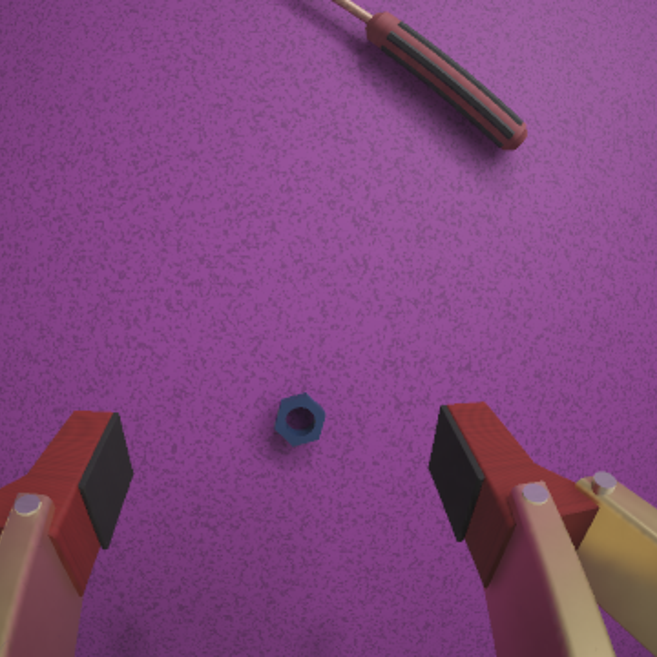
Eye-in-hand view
To line the tool tip up with the screwdriver, do you move up or down in the image?

up

Along the gripper's axis, how far is the nut ahead of the jaws? Give it in millimetres. No need to be exact. Digits only.

54

Which way in the onboard image, up or down, gets the tool pointing at the surface at (125, 145)?

up

Sideways adjustment for the screwdriver? Give it in millimetres. No need to be exact. Digits only. Use signs: + is left.

-60

Which ways, and how much each, should the gripper shift so its fingertips land on the surface at (563, 278)? Give it in millimetres. No need to be exact. Digits only. Positive means left and up and forward.

[-115, +15, +77]

Relative to the gripper, how far over to the left or right is the nut? Give it in millimetres. No need to be exact. Digits only. Count left as positive.

-10

